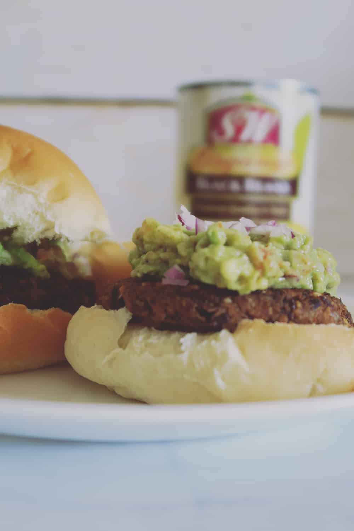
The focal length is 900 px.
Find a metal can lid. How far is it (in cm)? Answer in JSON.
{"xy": [249, 82], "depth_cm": 47.9}
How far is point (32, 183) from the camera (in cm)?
32.2
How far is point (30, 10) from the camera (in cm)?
55.6
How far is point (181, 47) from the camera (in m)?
0.571
